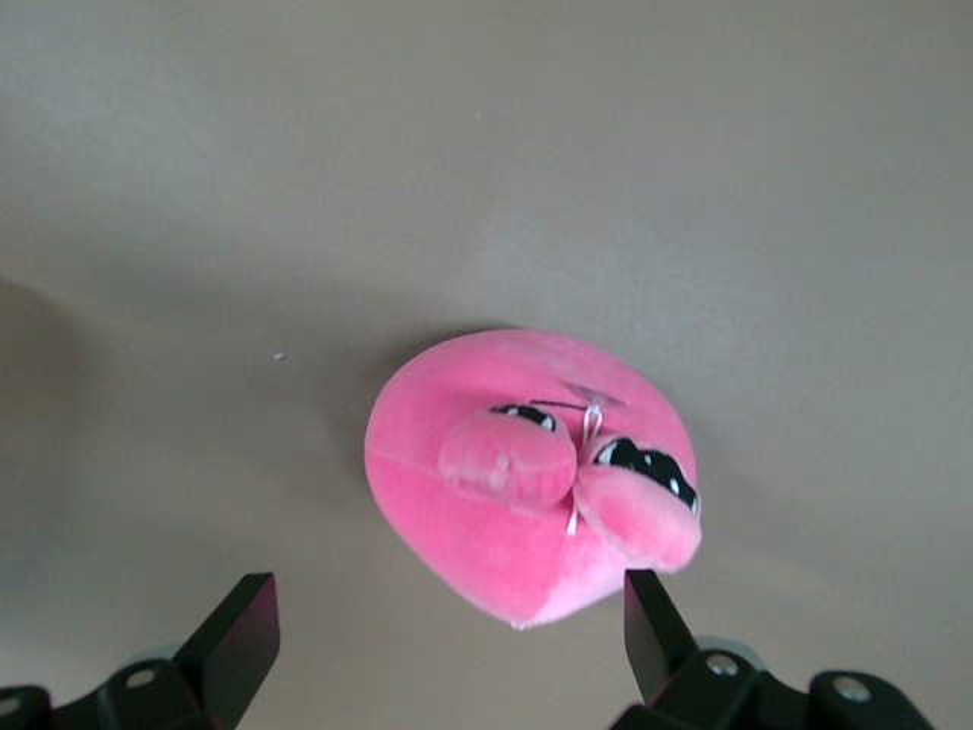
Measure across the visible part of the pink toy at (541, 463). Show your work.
Physical size ~ 16.2 cm
Edges: (392, 525), (673, 409)
Size in the image = sqrt((673 - 392)**2 + (525 - 409)**2) = 304 px
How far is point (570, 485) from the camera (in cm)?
23.1
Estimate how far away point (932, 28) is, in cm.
36.9
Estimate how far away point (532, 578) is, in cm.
26.4
